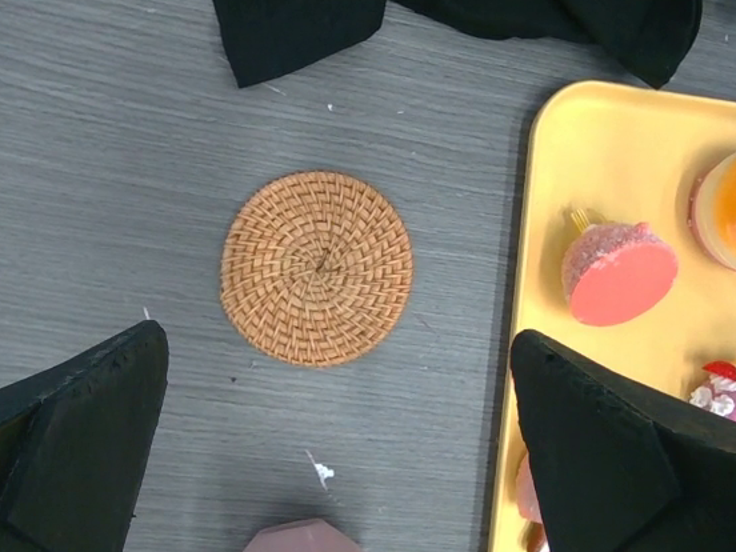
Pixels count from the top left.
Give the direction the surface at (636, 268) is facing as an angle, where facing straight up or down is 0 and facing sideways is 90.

Roughly 31°.

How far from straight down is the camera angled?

Roughly 12°.

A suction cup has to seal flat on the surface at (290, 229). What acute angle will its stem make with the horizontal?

Roughly 88°.

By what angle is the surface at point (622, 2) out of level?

Roughly 12°.

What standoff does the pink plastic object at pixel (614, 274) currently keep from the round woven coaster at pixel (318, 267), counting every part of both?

Roughly 7.2 cm.

